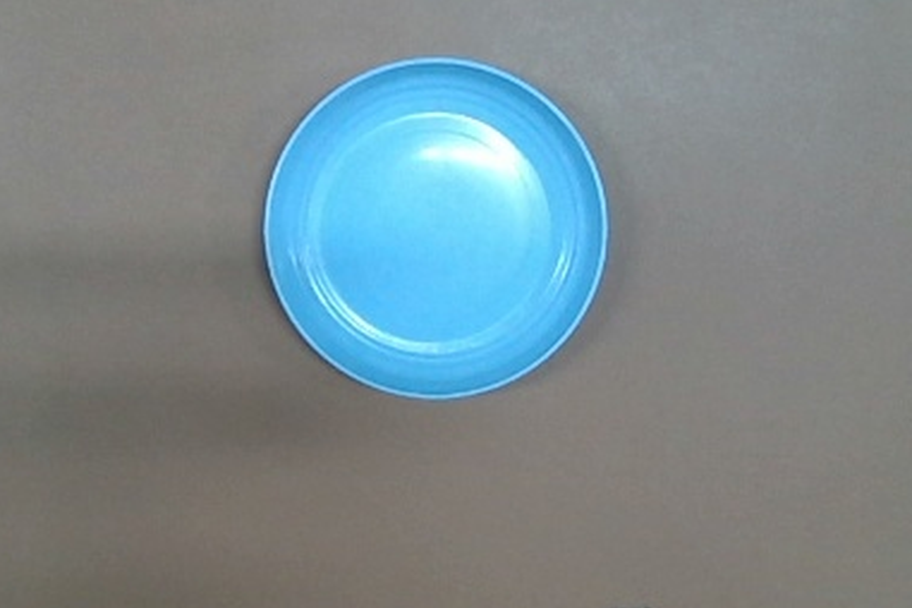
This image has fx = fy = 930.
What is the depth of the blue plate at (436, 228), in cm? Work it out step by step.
True size ≈ 19.8 cm
Edges: (264, 228), (606, 228)
Size in the image = 606 - 264 = 342 px
Depth = focal length * true size / size in the image = 930 * 19.8 / 342 = 53.8 cm
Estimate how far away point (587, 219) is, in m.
0.538
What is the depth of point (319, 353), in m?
0.550
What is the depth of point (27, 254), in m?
0.570
